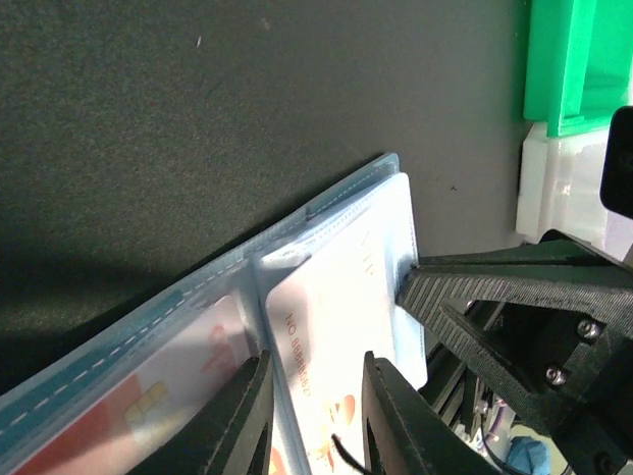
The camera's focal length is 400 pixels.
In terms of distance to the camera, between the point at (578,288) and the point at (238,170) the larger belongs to the point at (578,288).
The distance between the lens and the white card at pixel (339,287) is eleven centimetres.
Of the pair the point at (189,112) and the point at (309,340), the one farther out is the point at (309,340).
